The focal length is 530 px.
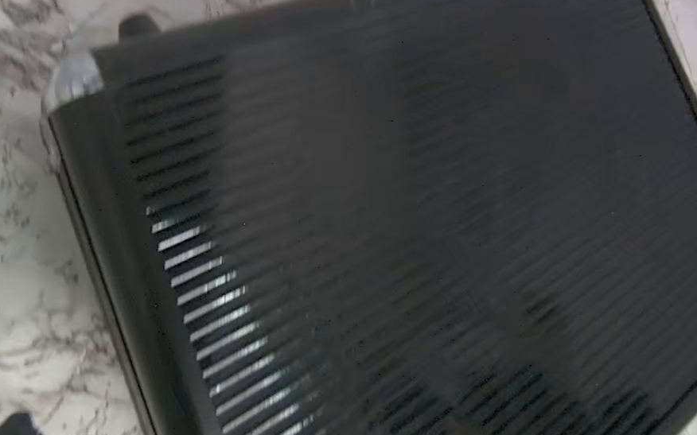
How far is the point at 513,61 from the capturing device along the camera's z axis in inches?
9.03

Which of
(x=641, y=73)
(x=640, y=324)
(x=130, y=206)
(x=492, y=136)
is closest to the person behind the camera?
(x=130, y=206)

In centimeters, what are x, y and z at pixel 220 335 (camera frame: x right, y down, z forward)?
(-3.6, 3.0, 14.8)

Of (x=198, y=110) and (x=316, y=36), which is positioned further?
(x=316, y=36)

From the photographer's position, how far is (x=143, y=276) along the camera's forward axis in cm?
13.8

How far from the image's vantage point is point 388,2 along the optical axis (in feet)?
0.64

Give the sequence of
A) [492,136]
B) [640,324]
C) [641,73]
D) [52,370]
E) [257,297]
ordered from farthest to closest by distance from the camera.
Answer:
[641,73], [640,324], [492,136], [52,370], [257,297]

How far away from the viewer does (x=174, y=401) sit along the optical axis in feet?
0.47

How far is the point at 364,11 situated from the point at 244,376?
11.9cm

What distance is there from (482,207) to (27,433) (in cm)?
16.6

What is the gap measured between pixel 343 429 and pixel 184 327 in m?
0.06

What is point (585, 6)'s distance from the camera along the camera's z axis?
260 mm

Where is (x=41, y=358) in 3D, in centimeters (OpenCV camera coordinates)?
(-10.6, 4.6, 17.4)

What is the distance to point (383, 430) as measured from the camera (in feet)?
0.58

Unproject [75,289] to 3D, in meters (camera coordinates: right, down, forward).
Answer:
(-0.098, 0.025, 0.181)

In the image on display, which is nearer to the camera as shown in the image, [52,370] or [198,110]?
[198,110]

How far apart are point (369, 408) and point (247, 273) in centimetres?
5.4

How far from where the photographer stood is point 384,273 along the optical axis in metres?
0.18

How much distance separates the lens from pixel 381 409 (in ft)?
0.58

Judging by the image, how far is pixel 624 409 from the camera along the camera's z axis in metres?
0.24

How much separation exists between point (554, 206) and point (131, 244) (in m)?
0.17

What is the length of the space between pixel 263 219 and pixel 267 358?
0.119 ft

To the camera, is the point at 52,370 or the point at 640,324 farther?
the point at 640,324
